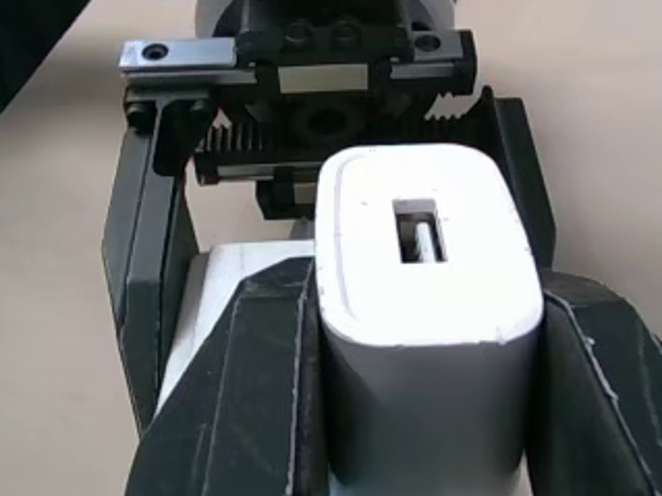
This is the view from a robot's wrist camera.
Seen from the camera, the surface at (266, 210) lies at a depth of 197 millimeters.
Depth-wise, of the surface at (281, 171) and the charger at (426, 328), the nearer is the charger at (426, 328).
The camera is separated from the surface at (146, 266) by 137 millimeters.
